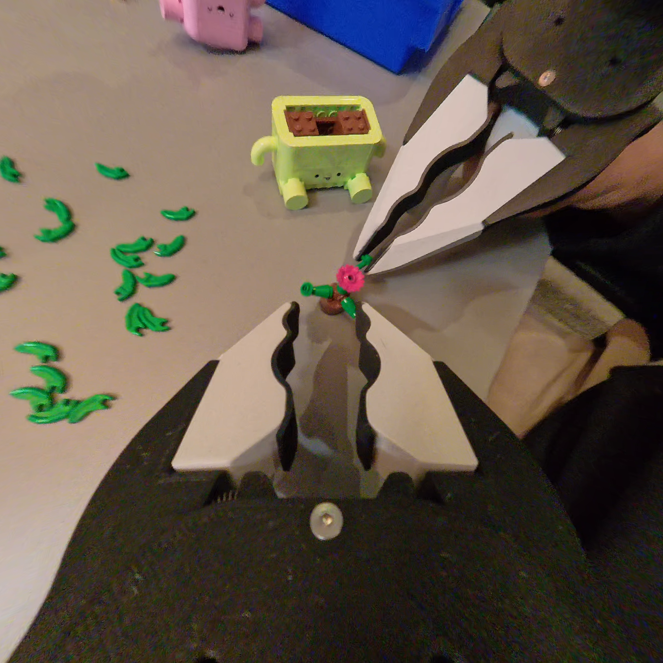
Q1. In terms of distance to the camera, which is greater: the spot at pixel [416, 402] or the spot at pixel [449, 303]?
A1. spot at pixel [449, 303]

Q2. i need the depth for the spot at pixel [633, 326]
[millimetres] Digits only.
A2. 255

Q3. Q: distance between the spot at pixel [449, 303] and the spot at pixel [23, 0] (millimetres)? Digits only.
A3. 392

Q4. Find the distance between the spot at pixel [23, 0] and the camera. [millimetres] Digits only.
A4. 211

